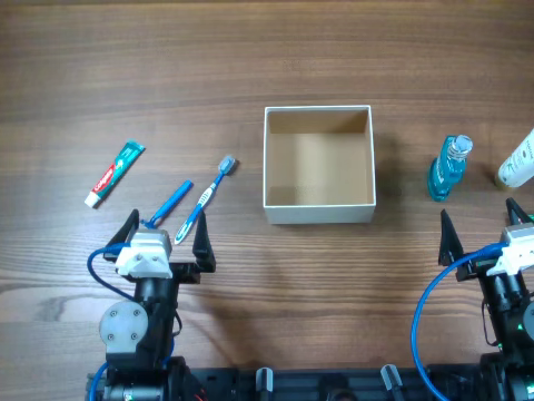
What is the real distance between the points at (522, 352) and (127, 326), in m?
0.48
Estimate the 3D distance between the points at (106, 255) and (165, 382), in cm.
19.1
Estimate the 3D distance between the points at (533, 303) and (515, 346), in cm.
8.7
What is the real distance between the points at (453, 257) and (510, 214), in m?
0.13
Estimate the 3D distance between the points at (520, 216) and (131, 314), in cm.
53.0
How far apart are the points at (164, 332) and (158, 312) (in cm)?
2.7
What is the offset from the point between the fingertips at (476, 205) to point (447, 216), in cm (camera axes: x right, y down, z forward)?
-4.7, 1.6, -1.8
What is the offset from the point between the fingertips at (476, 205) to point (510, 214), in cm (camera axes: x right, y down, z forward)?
5.1, 1.3, 0.6
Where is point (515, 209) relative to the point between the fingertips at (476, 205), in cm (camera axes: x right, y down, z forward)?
5.1, 0.6, -1.5
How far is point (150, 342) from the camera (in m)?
0.61
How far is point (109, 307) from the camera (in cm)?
59.5
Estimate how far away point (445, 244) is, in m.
0.74
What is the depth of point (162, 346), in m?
0.66
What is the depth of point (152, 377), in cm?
63.7
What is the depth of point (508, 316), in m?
0.64
